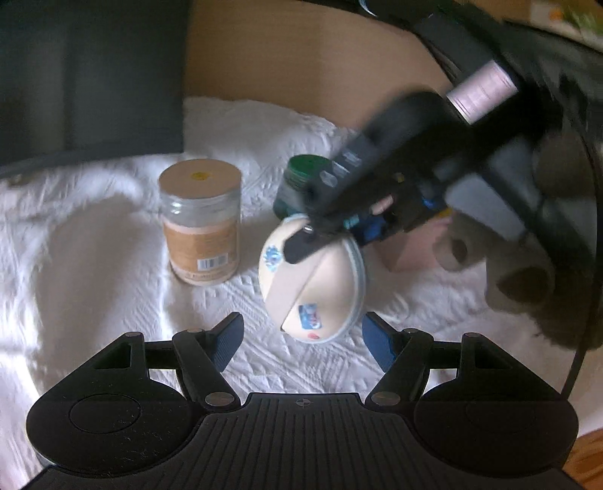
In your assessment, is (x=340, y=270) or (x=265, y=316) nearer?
(x=340, y=270)

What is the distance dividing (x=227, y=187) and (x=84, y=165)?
275 millimetres

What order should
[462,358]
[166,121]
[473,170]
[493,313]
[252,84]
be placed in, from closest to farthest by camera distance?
[462,358] → [473,170] → [166,121] → [493,313] → [252,84]

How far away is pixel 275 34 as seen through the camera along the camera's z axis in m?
0.328

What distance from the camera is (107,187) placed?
31.2 cm

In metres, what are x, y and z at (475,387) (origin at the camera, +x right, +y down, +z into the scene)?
(0.047, 0.036, 0.057)

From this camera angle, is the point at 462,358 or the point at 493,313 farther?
the point at 493,313

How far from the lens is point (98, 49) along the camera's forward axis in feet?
0.595

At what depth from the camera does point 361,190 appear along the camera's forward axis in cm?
12.3

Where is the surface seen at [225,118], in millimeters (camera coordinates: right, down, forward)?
(-106, -190, 365)

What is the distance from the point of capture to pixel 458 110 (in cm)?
8.8

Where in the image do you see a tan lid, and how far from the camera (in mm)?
[199,178], 223 mm

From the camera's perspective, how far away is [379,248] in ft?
1.101

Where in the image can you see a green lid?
(307, 164)

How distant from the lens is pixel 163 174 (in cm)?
21.9

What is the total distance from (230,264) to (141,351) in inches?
7.43

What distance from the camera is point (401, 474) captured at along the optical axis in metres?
0.036

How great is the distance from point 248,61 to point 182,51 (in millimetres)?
156

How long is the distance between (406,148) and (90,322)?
0.898 feet
